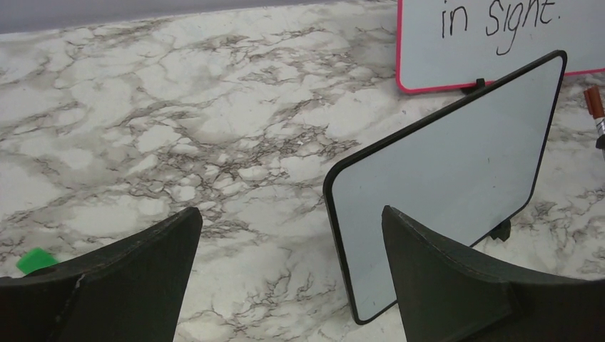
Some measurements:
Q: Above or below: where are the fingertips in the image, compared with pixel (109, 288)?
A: Above.
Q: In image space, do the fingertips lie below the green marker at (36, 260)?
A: No.
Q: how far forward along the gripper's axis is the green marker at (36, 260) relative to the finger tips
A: 0.062 meters.
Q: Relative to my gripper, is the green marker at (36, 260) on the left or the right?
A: Left.
